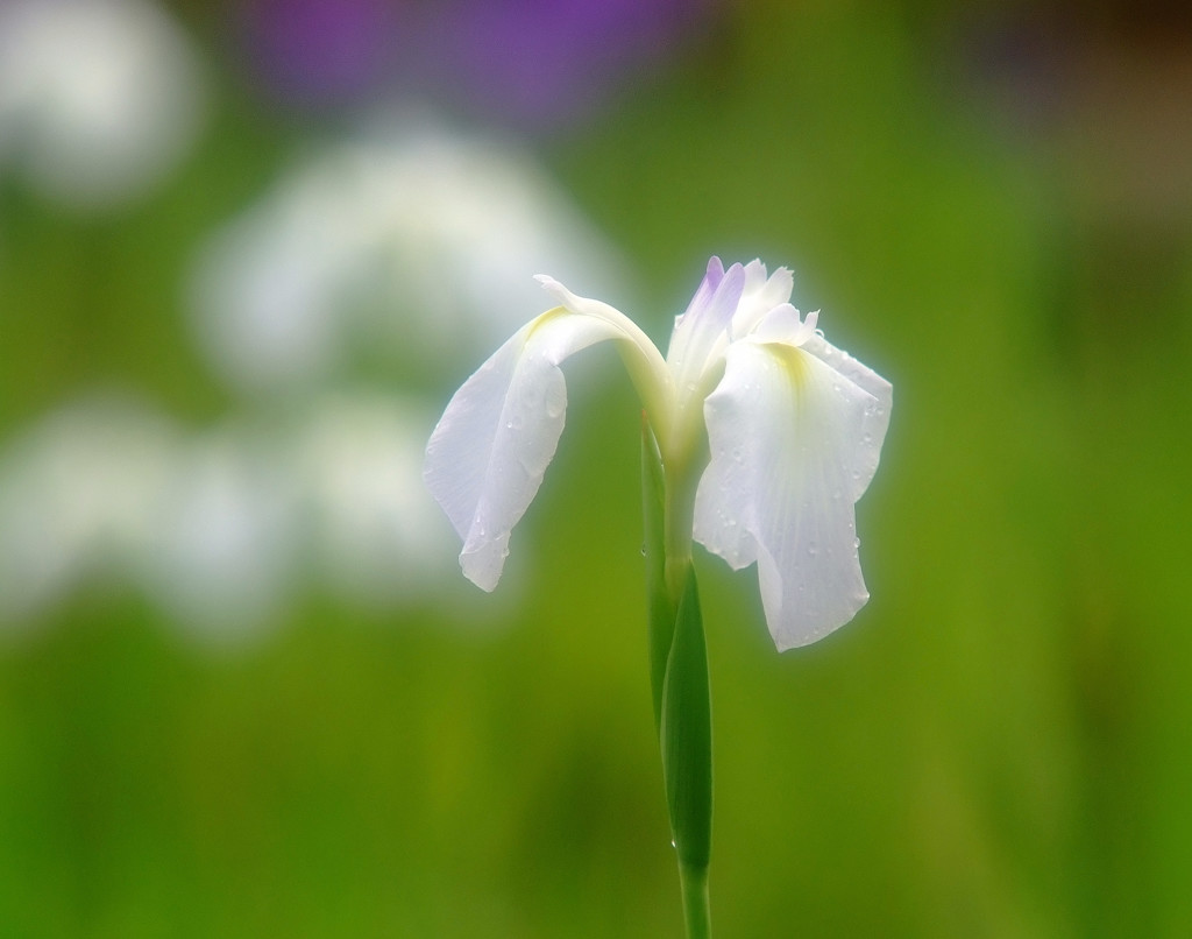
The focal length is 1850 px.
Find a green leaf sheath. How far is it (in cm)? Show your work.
Location: (655, 564)
Opposite edges: (644, 414), (660, 727)
Apparent size = √((660 - 644)² + (727 - 414)²) = 313 px
Physical size ≈ 7.3 cm
Depth = focal length · physical size / apparent size = 1850 · 7.3 / 313 = 43.1 cm
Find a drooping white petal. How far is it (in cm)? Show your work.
Location: (793, 479)
Opposite edges: (788, 345), (795, 643)
Apparent size = √((795 - 788)² + (643 - 345)²) = 298 px
Physical size ≈ 6.7 cm
Depth = focal length · physical size / apparent size = 1850 · 6.7 / 298 = 41.6 cm
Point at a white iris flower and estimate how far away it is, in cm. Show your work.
Location: (709, 430)
Opposite edges: (448, 404), (874, 465)
Apparent size = √((874 - 448)² + (465 - 404)²) = 430 px
Physical size ≈ 10.0 cm
Depth = focal length · physical size / apparent size = 1850 · 10.0 / 430 = 43.0 cm
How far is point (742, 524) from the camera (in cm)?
41.6
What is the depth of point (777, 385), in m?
0.427
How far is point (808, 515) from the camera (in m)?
0.419
